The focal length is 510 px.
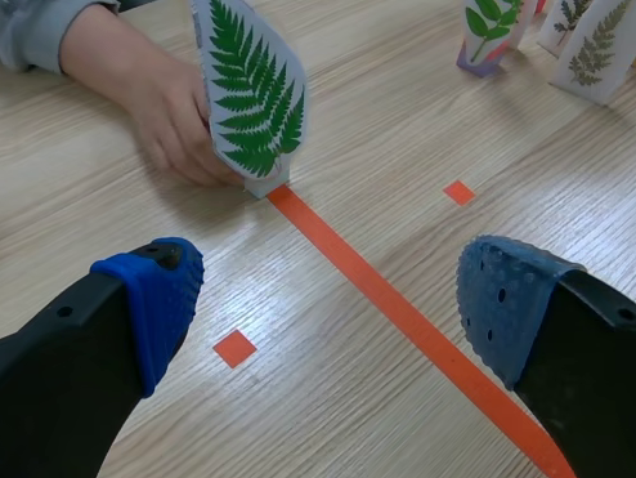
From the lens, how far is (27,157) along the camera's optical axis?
1.314ft

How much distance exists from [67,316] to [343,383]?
246mm

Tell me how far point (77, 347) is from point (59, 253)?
0.304 m

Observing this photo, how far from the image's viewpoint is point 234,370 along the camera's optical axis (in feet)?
1.020

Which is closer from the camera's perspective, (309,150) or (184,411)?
(184,411)

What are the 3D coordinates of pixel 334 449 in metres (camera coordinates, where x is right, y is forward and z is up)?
(0.009, 0.288, -0.120)

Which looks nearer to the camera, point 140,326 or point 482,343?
point 140,326

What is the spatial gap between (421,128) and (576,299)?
0.384m

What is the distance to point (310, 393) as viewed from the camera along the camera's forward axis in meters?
0.306

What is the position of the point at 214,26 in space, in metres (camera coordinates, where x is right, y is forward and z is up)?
(-0.062, 0.300, 0.128)

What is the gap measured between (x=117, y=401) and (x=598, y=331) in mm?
89

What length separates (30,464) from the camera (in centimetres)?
7.4

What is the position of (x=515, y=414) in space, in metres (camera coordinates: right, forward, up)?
(0.119, 0.309, -0.106)

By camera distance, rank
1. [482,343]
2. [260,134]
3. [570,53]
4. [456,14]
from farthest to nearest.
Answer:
[456,14] → [570,53] → [260,134] → [482,343]

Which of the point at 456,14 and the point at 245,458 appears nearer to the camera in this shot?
the point at 245,458

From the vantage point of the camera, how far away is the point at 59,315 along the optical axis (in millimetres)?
85

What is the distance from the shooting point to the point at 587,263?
382 mm

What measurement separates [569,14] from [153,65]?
402 millimetres

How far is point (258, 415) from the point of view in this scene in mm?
296

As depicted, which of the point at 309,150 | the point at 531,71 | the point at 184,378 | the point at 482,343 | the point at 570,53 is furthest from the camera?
the point at 531,71

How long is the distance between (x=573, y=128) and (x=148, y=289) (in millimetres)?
472

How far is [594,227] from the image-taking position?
0.403 m

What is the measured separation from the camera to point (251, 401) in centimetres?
30.0
